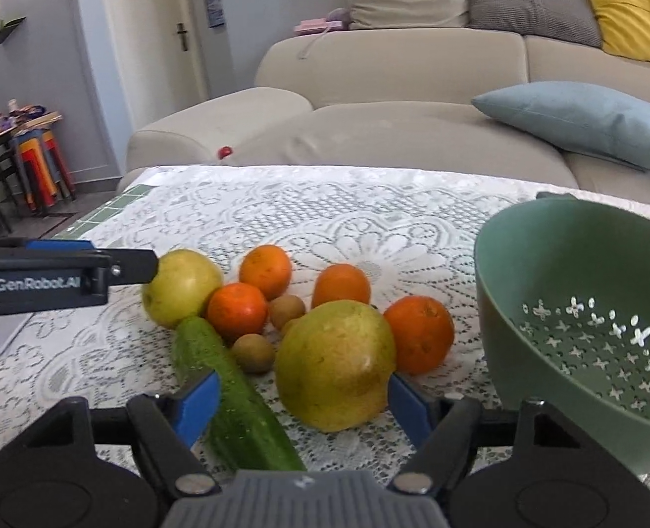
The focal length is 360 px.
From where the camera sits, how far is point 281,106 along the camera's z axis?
112.9cm

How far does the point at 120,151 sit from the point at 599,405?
2620mm

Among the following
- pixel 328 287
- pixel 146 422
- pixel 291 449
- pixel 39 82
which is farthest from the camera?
pixel 39 82

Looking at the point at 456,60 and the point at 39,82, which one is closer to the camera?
the point at 456,60

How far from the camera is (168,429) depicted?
0.068 m

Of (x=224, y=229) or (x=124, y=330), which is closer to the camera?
(x=124, y=330)

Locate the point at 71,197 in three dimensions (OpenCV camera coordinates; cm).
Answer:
(-190.5, -53.7, 230.1)

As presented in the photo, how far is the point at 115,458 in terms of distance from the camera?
0.172m

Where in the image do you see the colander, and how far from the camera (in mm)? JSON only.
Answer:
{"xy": [558, 262], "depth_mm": 237}

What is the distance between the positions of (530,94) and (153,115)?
2548 mm

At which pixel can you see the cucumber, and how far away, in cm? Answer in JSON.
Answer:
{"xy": [235, 400], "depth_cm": 17.7}

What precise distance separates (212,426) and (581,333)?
260 millimetres

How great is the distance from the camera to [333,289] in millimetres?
246

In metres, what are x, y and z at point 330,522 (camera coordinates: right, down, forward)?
(0.001, 0.037, 0.044)

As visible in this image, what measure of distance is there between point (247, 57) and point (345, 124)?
3.394 feet

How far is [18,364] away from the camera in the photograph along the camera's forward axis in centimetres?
26.0

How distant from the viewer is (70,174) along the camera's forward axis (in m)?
2.318

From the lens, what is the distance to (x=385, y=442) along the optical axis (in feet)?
0.612

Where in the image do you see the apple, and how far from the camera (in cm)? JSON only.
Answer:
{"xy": [181, 287], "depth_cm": 25.7}

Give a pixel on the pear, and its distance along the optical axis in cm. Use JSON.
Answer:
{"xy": [334, 367], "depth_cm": 16.8}

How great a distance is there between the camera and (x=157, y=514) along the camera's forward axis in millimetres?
44
